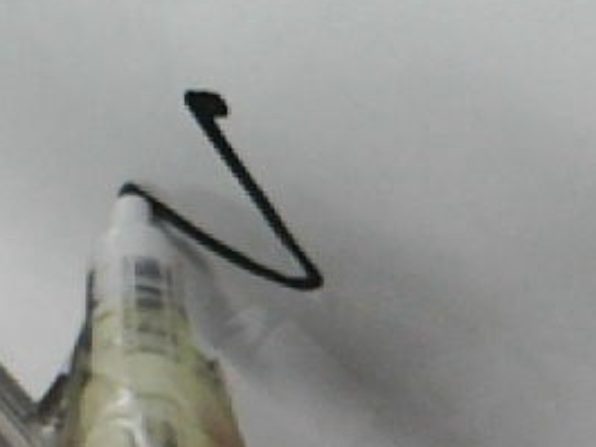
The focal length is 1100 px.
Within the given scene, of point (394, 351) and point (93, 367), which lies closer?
point (93, 367)

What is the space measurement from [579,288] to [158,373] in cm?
5.2

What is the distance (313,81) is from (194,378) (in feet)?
0.15

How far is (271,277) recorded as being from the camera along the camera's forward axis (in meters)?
0.17

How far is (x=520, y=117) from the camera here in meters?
0.14

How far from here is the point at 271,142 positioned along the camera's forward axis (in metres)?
0.16

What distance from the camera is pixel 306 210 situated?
16.3cm

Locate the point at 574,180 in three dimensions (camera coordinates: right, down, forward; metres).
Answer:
(0.032, -0.005, 0.135)

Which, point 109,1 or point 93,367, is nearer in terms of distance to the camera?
point 93,367

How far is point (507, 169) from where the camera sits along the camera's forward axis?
5.52 inches

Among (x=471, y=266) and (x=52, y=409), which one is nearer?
(x=471, y=266)

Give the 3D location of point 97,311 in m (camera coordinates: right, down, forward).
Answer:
(-0.026, 0.012, 0.144)

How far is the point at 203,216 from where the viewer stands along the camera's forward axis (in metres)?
0.18

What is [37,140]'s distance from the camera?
0.19m

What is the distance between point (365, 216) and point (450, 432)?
33 millimetres

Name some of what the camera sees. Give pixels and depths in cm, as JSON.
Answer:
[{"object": "marker", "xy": [154, 423], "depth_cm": 12.3}]

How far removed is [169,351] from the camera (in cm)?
13.5
